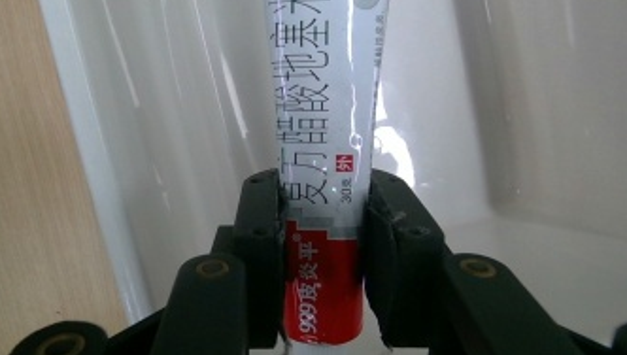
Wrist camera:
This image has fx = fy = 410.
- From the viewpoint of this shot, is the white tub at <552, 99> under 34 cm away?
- yes
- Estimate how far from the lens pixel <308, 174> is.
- around 9.1 cm
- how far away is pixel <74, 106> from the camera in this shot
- around 21.6 cm
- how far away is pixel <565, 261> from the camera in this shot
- around 23.4 cm
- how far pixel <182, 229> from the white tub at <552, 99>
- around 21.3 cm
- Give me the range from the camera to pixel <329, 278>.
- around 9.7 cm
